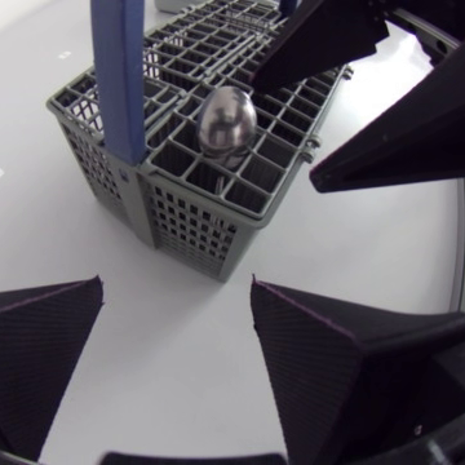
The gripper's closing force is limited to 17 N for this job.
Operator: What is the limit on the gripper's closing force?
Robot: 17 N
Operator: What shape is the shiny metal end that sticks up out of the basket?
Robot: It is a rounded oval.
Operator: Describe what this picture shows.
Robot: A grey plastic cutlery basket with a blue handle stands on a white surface, holding a shiny metal utensil, with dark gripper fingers around the edges of the view.
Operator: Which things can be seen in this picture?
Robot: Grey cutlery basket, metal spoon, black gripper fingers, white surface
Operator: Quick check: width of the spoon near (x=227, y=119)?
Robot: The spoon near (x=227, y=119): about 25 millimeters.
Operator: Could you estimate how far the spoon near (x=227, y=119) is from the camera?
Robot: Somewhere near 120 millimeters.
